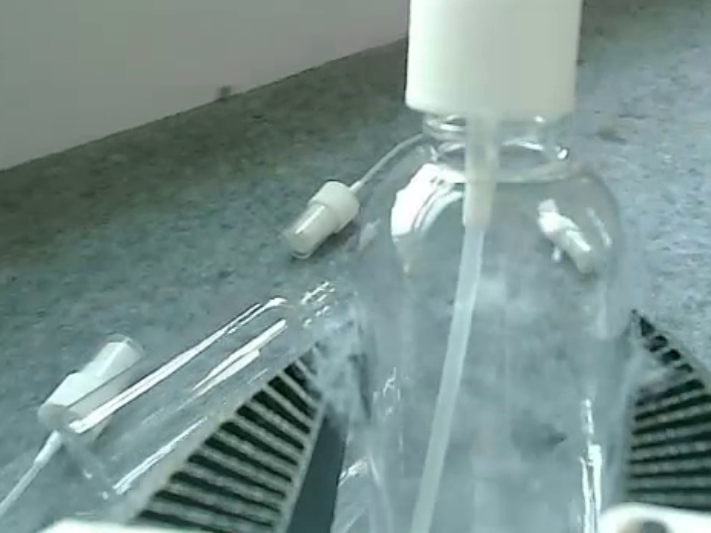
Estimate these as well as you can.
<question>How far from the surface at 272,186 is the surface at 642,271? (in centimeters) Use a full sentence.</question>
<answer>The segment joining the surface at 642,271 and the surface at 272,186 has a length of 20.3 centimeters.</answer>
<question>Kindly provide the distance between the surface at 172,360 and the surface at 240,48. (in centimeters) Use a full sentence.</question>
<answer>The real-world distance between the surface at 172,360 and the surface at 240,48 is approximately 26.8 centimeters.</answer>
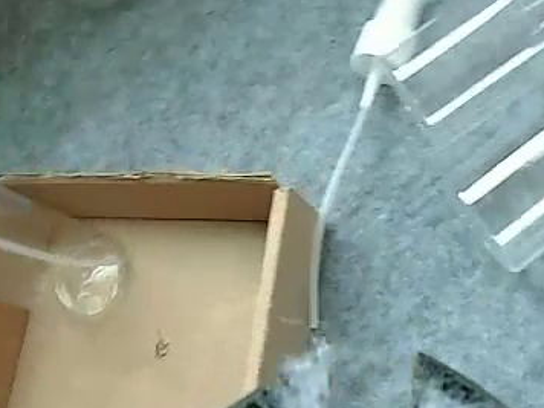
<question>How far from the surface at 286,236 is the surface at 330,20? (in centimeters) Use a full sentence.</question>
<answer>The segment joining the surface at 330,20 and the surface at 286,236 has a length of 11.3 centimeters.</answer>
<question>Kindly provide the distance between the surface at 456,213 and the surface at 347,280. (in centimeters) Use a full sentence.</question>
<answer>The real-world distance between the surface at 456,213 and the surface at 347,280 is approximately 4.9 centimeters.</answer>
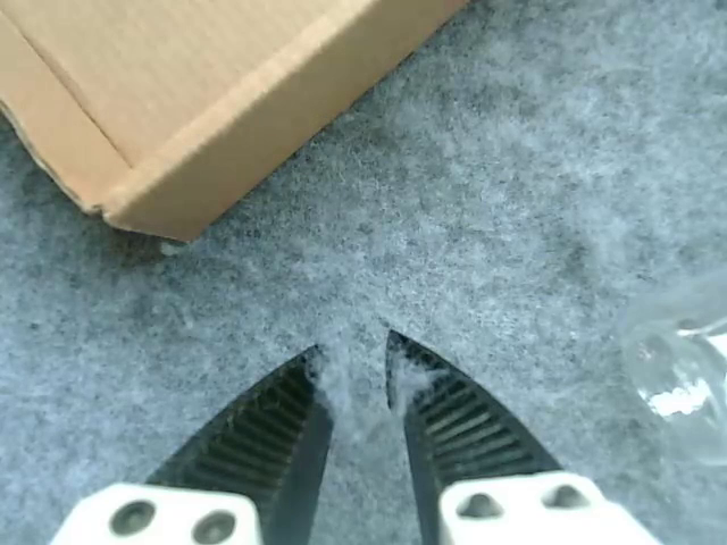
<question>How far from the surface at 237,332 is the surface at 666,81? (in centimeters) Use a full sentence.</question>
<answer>The segment joining the surface at 666,81 and the surface at 237,332 has a length of 12.8 centimeters.</answer>
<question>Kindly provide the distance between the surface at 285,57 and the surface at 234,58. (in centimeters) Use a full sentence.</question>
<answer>The real-world distance between the surface at 285,57 and the surface at 234,58 is approximately 4.9 centimeters.</answer>
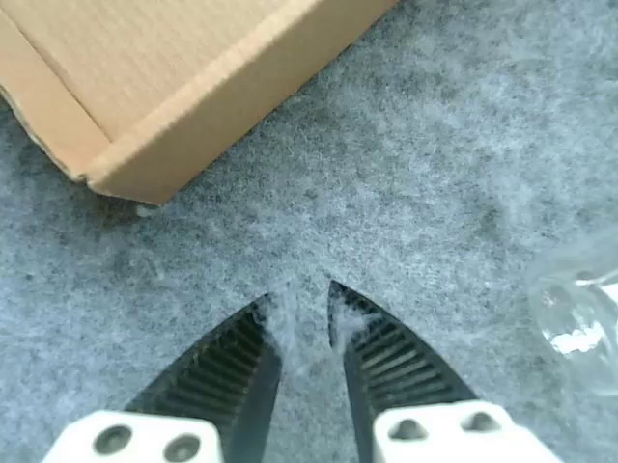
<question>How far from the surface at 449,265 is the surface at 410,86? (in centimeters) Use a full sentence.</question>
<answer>The segment joining the surface at 410,86 and the surface at 449,265 has a length of 5.6 centimeters.</answer>
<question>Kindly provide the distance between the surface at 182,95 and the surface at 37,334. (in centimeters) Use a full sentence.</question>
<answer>The real-world distance between the surface at 182,95 and the surface at 37,334 is approximately 9.3 centimeters.</answer>
